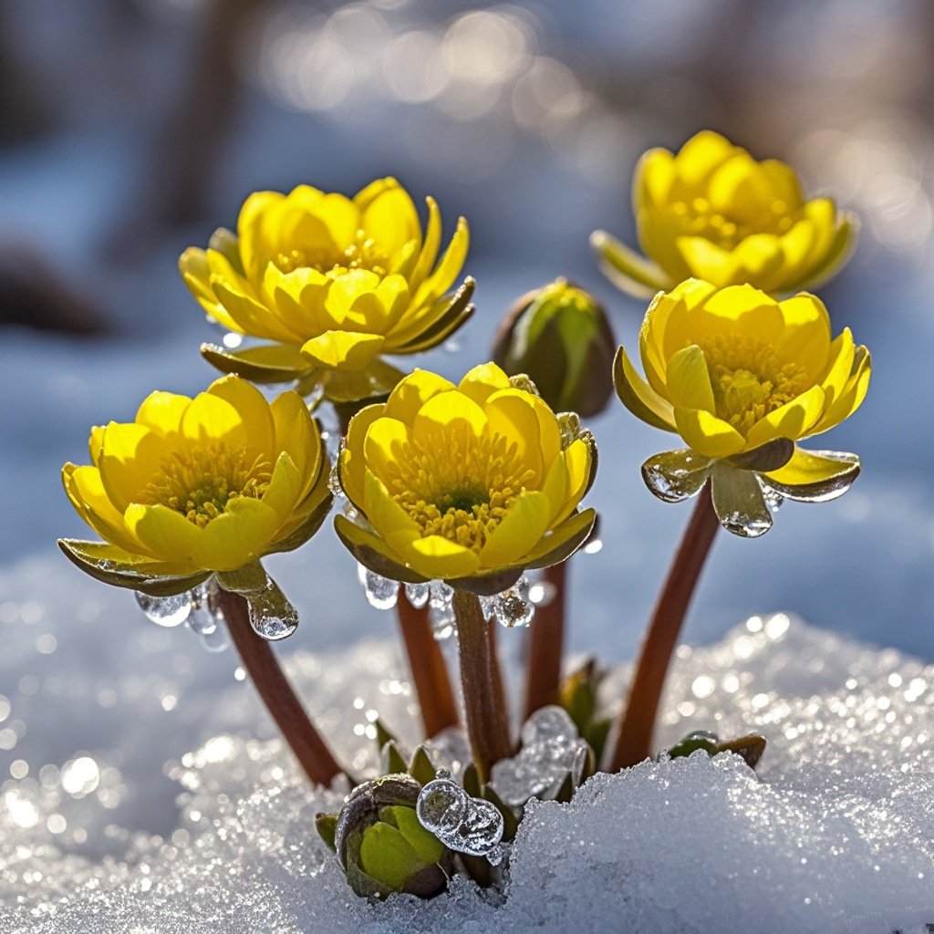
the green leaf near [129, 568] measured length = 0.6 inches
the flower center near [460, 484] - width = 0.6 inches
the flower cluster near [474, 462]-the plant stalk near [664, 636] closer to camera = the flower cluster
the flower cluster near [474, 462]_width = 3.5 inches
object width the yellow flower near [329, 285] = 1.3 inches
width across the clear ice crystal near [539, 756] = 0.3 inches
